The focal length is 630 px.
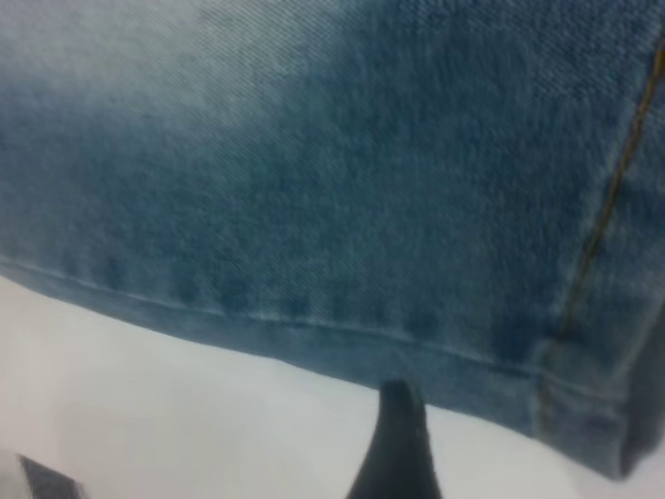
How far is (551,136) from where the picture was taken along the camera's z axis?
11.8cm

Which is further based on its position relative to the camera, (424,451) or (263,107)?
(263,107)

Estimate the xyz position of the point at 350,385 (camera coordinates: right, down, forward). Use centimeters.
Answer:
(0.6, 3.5, 16.9)

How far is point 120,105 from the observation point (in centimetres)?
17.7

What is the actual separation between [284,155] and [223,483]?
0.401 feet

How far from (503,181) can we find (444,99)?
0.020 metres

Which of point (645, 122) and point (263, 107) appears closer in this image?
point (645, 122)

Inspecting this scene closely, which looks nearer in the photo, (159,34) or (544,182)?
(544,182)

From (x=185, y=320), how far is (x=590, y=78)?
12.4 cm

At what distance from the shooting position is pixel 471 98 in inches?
4.92

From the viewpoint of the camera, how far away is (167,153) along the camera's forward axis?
17.2 centimetres

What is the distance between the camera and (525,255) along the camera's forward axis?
0.126m

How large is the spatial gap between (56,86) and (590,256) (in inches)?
6.15

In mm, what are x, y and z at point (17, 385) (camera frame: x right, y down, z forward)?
(-136, 57, 279)

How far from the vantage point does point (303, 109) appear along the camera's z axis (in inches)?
5.74

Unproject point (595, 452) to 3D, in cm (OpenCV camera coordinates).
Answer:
(5.4, 4.0, 12.8)

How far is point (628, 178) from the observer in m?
0.112

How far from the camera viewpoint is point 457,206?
0.132 meters

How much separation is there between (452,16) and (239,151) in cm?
6.2

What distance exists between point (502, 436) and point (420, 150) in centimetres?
6.9

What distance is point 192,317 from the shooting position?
0.182m
